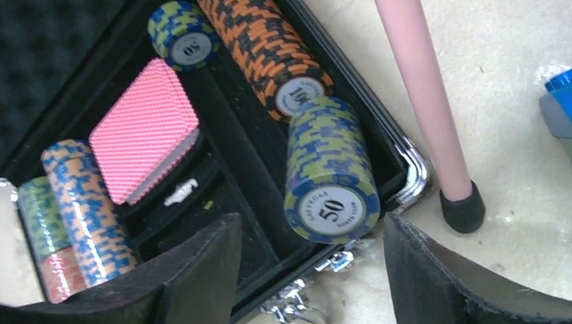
distance camera to the spot at (52, 114) (inches): 13
Euclidean the spot at (127, 88)–the spot at (47, 289) (inches): 7
depth reading for the spot at (368, 186) (inches): 7
d(the spot at (368, 186), the spot at (88, 94)) (inches): 10
the spot at (88, 94) z distance from camera (inches): 12
farther from camera (the spot at (360, 202) vs the spot at (47, 289)): spot at (47, 289)
